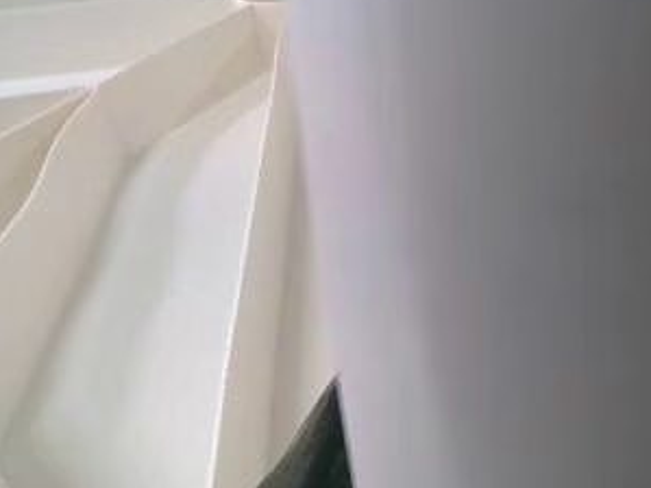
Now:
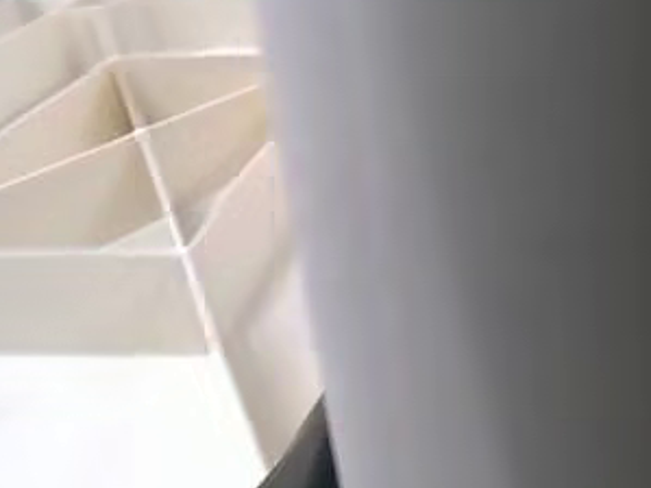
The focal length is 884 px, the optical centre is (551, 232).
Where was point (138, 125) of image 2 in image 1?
out of view
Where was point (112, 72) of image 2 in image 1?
out of view
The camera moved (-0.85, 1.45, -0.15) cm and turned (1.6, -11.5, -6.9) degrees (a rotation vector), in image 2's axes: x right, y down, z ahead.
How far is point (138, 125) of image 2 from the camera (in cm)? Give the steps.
In image 1: out of view, so can't triangulate
Depth by eye ~ 34.7 cm
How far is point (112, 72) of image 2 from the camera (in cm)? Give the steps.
In image 1: out of view, so can't triangulate
Depth by eye ~ 34.9 cm
